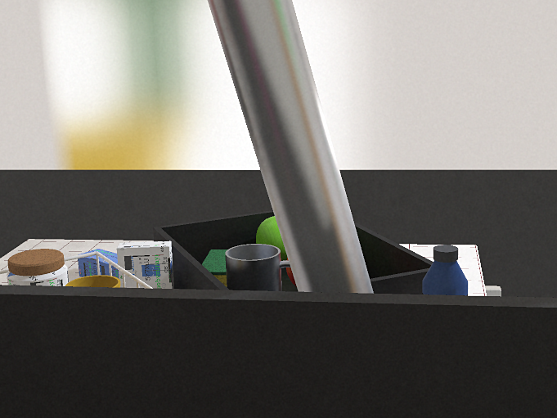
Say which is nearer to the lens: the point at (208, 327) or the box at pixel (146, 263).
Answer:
The point at (208, 327)
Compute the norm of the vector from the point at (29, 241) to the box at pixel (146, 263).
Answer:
About 0.46 meters
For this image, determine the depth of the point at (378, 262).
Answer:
About 1.34 meters
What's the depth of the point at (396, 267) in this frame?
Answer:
About 1.29 meters
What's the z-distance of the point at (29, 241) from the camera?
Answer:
About 1.64 meters
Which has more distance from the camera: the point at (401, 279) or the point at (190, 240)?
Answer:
The point at (190, 240)
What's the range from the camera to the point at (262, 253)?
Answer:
About 1.25 meters
